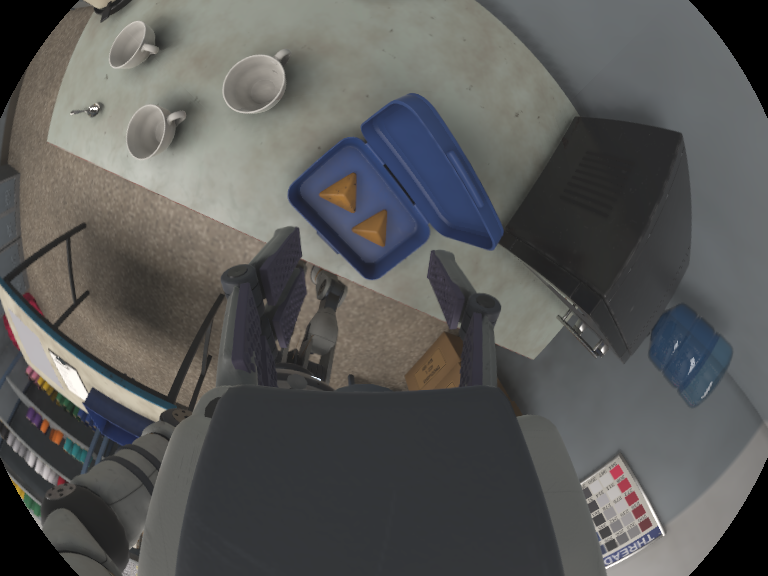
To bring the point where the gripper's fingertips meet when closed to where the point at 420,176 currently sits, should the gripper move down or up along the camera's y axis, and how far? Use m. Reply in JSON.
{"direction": "up", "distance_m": 0.156}

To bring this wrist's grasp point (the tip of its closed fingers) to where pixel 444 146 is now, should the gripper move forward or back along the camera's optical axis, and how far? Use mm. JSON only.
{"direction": "forward", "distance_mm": 77}

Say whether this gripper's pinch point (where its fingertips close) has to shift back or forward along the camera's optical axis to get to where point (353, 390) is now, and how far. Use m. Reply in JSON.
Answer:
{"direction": "back", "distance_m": 0.107}

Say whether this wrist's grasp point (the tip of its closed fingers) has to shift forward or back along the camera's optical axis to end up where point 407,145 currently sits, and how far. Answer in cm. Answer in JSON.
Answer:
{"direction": "forward", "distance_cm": 16.2}

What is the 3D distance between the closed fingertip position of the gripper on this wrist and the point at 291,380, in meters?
0.11

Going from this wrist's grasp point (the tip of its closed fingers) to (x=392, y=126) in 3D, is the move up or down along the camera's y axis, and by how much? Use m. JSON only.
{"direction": "up", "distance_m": 0.200}

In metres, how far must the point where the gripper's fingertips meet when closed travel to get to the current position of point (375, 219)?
0.29

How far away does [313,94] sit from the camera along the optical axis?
11.43 inches

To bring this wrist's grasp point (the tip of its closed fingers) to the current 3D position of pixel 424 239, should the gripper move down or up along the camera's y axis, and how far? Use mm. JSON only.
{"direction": "up", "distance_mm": 74}

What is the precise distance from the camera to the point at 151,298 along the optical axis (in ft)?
3.77

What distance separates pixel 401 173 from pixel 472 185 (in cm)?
14.3

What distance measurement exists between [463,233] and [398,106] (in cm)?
20.1

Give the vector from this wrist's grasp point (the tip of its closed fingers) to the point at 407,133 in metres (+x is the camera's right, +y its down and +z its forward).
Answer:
(0.038, -0.183, 0.138)

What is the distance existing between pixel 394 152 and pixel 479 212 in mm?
160

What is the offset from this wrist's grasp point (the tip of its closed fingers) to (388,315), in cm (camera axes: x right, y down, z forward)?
(3.7, 17.6, 141.9)

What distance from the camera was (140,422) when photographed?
557mm

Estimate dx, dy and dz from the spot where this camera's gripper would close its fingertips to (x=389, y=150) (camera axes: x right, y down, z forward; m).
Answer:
(0.017, -0.187, 0.188)

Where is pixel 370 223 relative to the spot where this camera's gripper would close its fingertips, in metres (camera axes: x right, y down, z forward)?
(-0.012, -0.098, 0.268)

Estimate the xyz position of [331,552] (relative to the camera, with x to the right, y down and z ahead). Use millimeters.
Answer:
(-4, 18, 10)

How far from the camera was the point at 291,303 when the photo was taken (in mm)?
122
